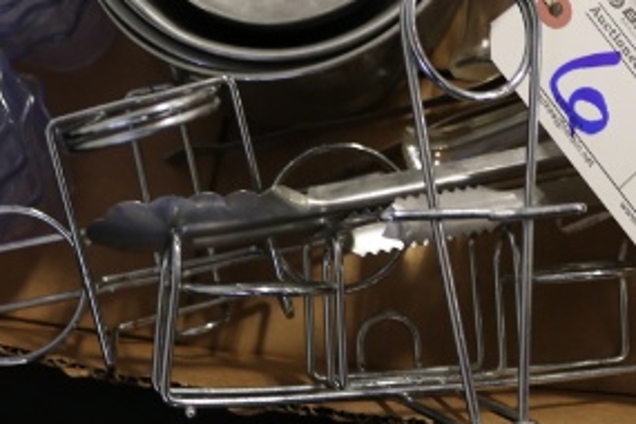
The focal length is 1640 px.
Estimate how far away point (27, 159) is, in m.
0.77
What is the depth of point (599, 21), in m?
0.68
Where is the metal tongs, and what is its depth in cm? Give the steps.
Position in the image: (293, 206)
Endpoints: (92, 237), (565, 161)
Apparent size = sqrt((565 - 92)**2 + (237 - 161)**2) = 479 px
Real size ~ 18.7 cm
Depth = focal length * real size / apparent size = 1640 * 18.7 / 479 = 64.0 cm
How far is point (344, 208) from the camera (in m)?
0.65
